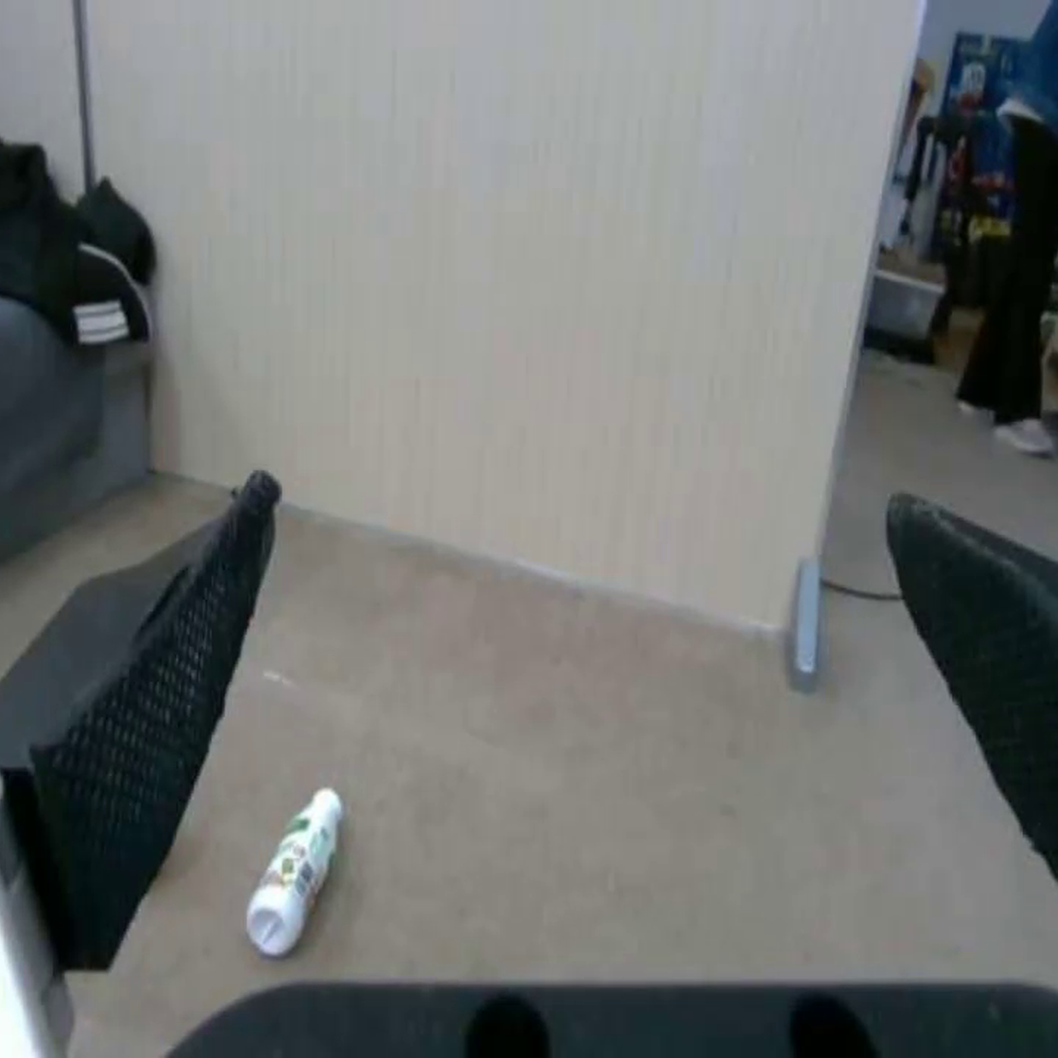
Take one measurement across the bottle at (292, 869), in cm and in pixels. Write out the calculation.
Physical span ≈ 5.1 cm
Edge pixels: (270, 860), (324, 884)
Apparent span = √((324 − 270)² + (884 − 860)²) = 59 px
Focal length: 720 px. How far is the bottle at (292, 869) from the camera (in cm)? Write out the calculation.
Distance = focal length × physical span ÷ apparent span = 720 × 5.1 ÷ 59 = 62.2 cm
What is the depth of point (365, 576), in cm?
114.6
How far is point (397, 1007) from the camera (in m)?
0.048
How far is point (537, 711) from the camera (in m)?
0.929
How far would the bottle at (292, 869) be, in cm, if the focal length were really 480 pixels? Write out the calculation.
Distance = focal length × physical span ÷ apparent span = 480 × 5.1 ÷ 59 = 41.5 cm
